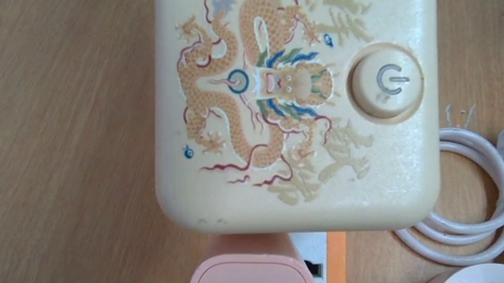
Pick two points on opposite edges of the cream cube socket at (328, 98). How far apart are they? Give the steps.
Actual size ≈ 5.5 cm
Edge pixels: (155, 98), (437, 98)
Size in pixels = 437 - 155 = 282 px
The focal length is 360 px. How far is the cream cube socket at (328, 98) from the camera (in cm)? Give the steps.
Distance = focal length * actual size / size in pixels = 360 * 5.5 / 282 = 7.0 cm
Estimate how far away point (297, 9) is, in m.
0.067
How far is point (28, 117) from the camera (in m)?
0.304
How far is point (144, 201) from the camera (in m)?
0.274
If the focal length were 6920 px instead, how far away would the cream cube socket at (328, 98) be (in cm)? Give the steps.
Distance = focal length * actual size / size in pixels = 6920 * 5.5 / 282 = 135.0 cm
